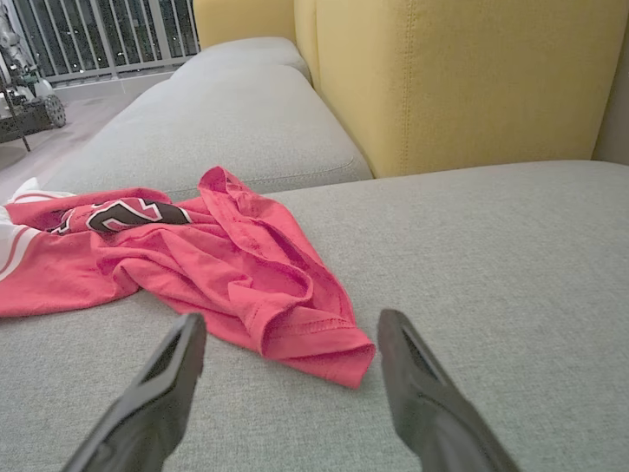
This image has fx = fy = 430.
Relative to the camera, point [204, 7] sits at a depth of 252.7 centimetres.
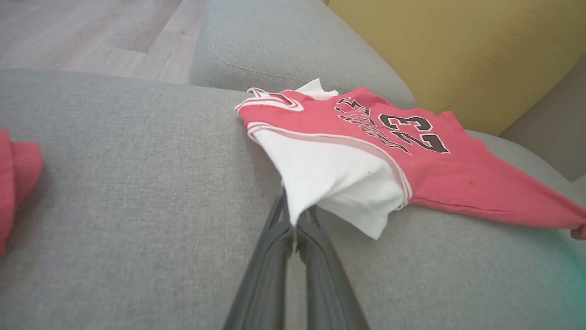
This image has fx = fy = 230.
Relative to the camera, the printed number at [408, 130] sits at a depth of 29.2 centimetres.
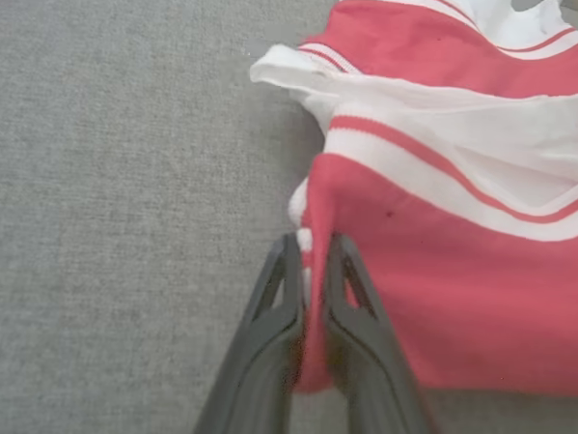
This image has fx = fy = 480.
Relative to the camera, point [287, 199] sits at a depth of 16.7 centimetres.
